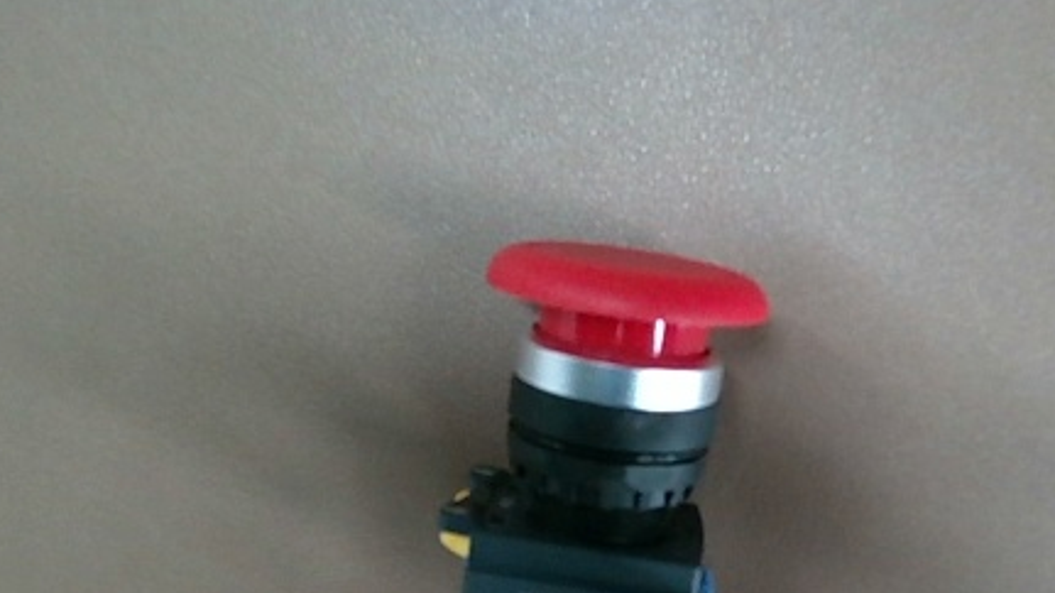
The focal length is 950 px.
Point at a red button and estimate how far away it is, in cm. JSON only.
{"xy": [620, 305], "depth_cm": 12.0}
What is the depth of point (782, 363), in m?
0.152
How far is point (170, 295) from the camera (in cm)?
15.1
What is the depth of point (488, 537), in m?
0.128
